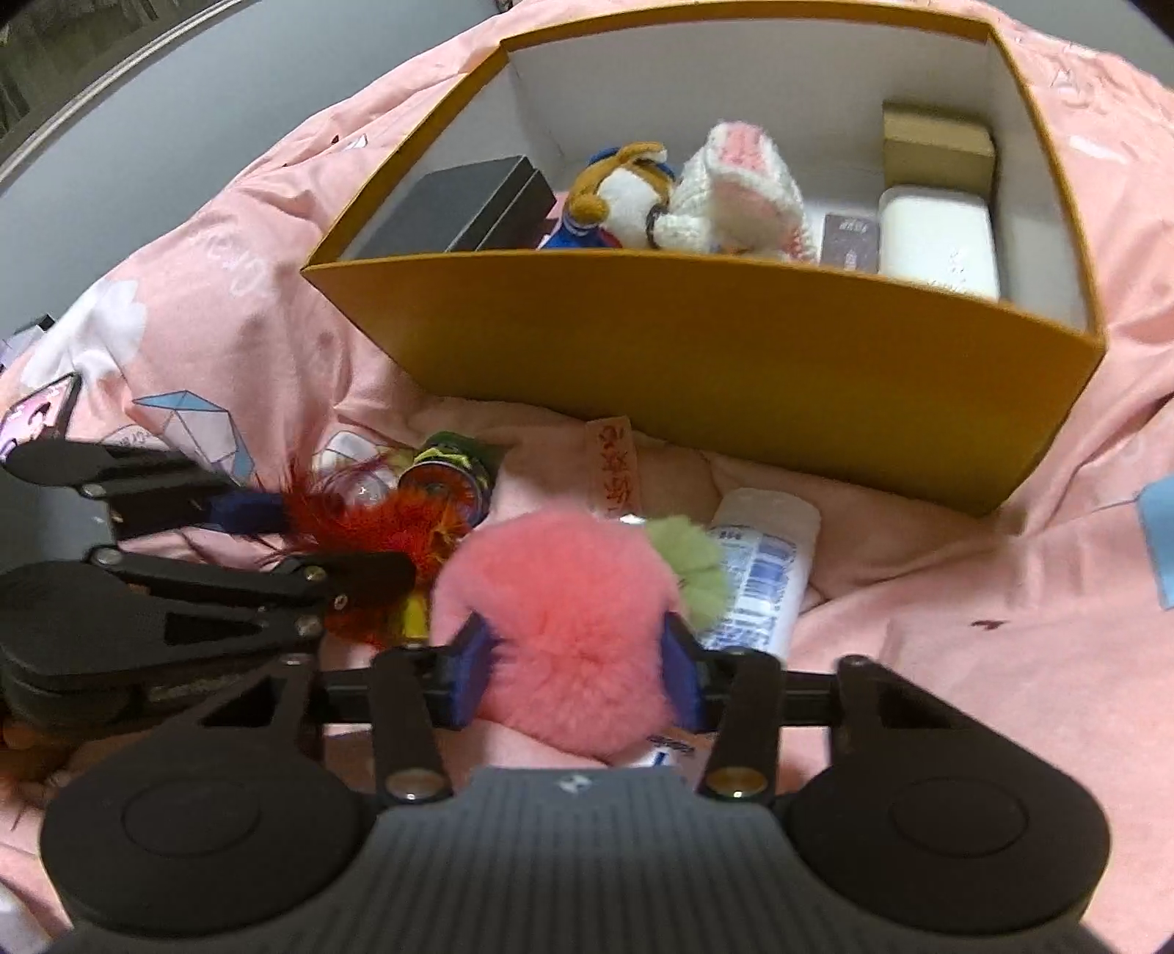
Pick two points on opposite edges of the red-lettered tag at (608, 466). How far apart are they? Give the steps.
True size: about 2.0 cm
Edge pixels: (589, 469), (637, 464)
Size in pixels = sqrt((637 - 589)^2 + (469 - 464)^2) = 48 px
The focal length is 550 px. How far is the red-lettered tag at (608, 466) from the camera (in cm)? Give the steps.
Distance from the camera = focal length * true size / size in pixels = 550 * 2.0 / 48 = 22.9 cm
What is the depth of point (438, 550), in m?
0.212
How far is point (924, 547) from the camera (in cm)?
16.7
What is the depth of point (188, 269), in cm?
24.0
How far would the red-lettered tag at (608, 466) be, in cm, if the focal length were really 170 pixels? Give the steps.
Distance from the camera = focal length * true size / size in pixels = 170 * 2.0 / 48 = 7.1 cm
